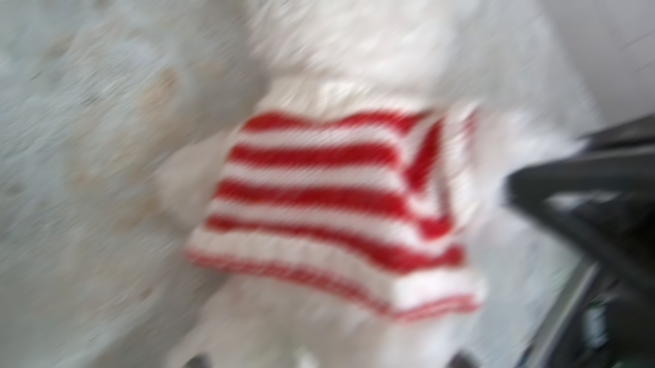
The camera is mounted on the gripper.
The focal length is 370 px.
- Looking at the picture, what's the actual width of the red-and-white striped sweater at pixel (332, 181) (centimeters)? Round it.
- Best guess: 8 cm.
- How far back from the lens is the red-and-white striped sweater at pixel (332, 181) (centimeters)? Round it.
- Its depth is about 15 cm.
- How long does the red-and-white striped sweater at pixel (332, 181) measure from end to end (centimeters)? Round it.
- About 11 cm, I think.
